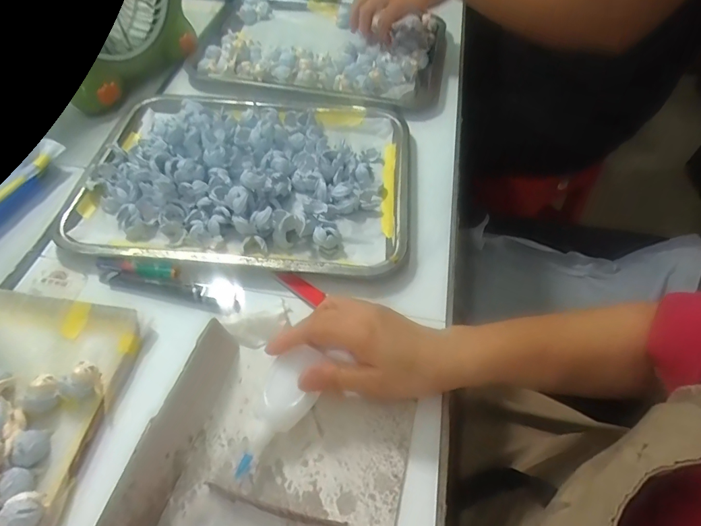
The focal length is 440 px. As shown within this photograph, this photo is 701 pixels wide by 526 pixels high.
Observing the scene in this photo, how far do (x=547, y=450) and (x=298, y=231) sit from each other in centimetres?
32.8

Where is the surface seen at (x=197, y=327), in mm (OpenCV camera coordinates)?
(-139, 58, 403)

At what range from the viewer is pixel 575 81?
2.761 ft

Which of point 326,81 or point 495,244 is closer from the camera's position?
point 326,81

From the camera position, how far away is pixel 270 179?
475mm

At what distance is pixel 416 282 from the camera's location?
436 millimetres

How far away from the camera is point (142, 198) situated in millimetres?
461

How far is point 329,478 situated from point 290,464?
0.100ft

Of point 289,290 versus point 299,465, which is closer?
point 299,465

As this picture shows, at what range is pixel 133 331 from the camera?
0.376 metres

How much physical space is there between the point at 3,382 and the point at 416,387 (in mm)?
313

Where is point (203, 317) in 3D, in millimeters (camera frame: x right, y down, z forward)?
(-134, 50, 407)

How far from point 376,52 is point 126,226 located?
1.375ft

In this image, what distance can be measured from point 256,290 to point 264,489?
0.172 m

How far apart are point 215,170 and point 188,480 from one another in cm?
29.8

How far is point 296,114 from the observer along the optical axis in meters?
0.558

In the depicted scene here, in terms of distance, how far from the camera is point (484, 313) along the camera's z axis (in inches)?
36.45

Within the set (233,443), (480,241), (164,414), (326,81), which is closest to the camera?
(164,414)

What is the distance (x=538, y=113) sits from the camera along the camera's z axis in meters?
0.929

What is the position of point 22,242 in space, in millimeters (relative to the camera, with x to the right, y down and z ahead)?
(-331, -21, 448)

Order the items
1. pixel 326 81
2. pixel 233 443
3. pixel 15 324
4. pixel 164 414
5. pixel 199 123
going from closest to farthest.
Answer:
pixel 164 414 < pixel 233 443 < pixel 15 324 < pixel 199 123 < pixel 326 81

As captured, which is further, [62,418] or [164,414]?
[62,418]

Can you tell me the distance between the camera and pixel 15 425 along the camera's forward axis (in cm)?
32.0
